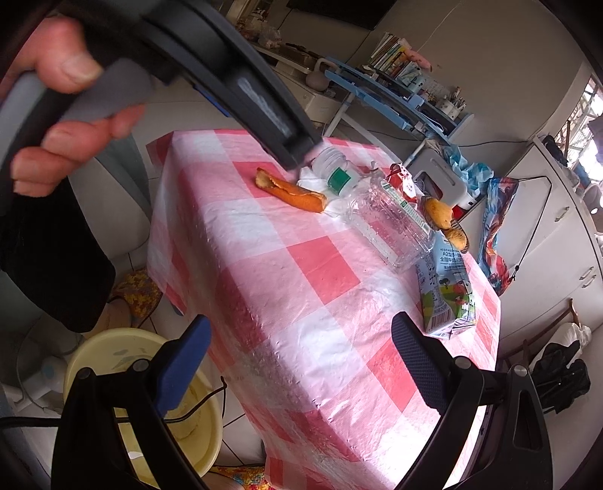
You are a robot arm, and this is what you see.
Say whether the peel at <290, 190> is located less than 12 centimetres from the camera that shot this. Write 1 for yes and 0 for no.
0
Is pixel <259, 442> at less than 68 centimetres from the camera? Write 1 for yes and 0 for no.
1
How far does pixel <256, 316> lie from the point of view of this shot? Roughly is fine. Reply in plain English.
The distance from the camera to pixel <256, 316> is 14 centimetres.
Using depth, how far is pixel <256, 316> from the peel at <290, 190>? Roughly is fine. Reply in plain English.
Pixel <256, 316> and the peel at <290, 190> sit about 12 centimetres from each other.
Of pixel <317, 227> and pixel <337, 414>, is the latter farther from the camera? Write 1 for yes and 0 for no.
0
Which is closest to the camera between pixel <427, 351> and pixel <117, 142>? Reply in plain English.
Between pixel <427, 351> and pixel <117, 142>, the one closer to the camera is pixel <427, 351>.
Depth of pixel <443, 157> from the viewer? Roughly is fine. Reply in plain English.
In this image, the depth of pixel <443, 157> is roughly 99 centimetres.
